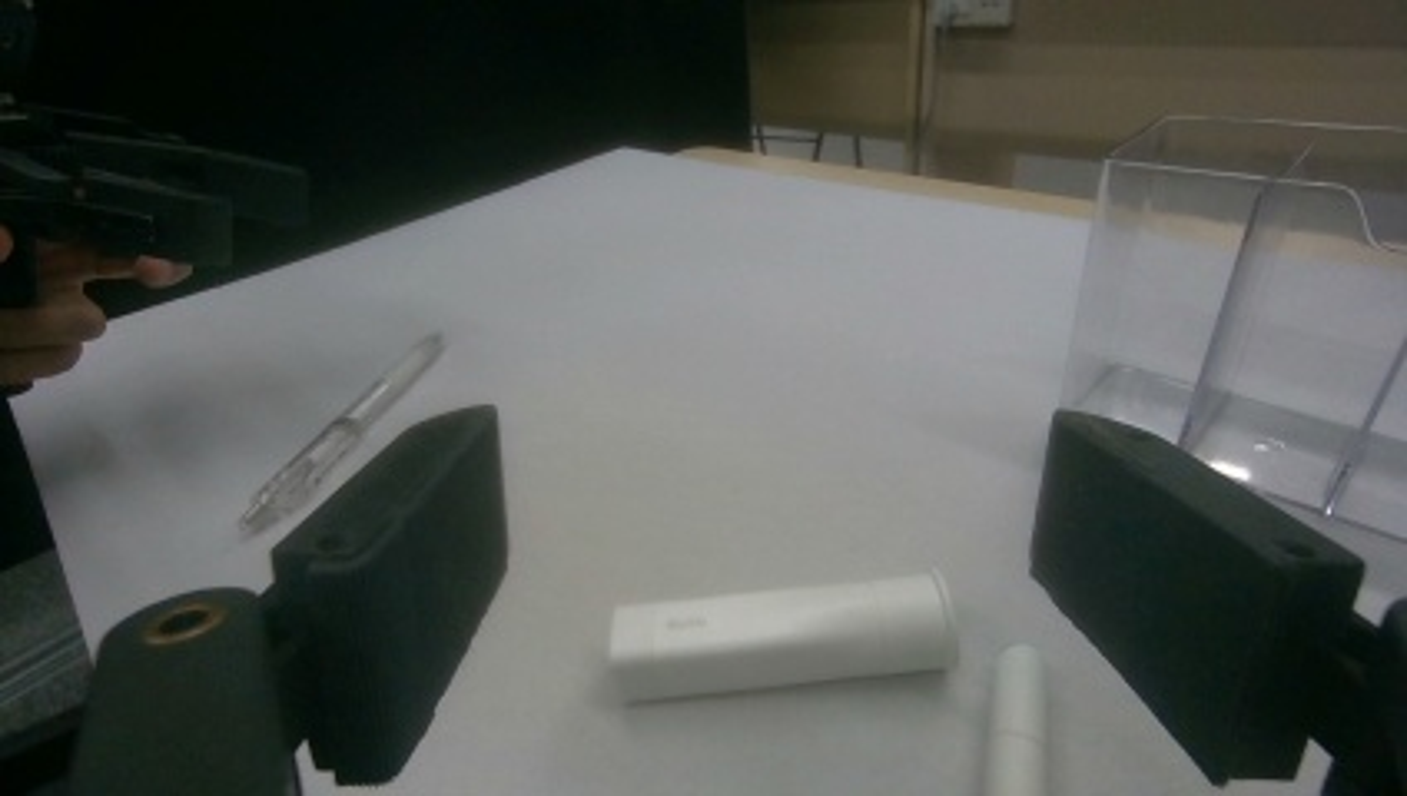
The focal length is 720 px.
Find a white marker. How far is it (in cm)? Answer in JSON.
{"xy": [1017, 684], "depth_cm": 17.6}
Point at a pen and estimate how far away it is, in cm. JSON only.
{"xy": [290, 489], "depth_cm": 29.2}
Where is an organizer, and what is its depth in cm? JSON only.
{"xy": [1239, 343], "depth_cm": 21.8}
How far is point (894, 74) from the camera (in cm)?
175.5
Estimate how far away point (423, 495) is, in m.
0.073
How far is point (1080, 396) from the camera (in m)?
0.265
